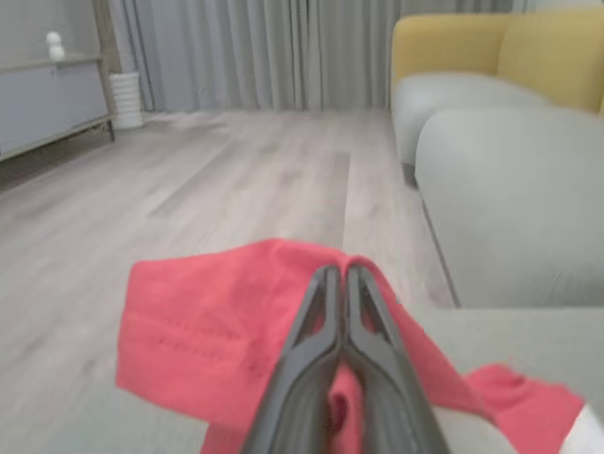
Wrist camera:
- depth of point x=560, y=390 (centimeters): 21.0
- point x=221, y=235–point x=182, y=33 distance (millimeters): 2619
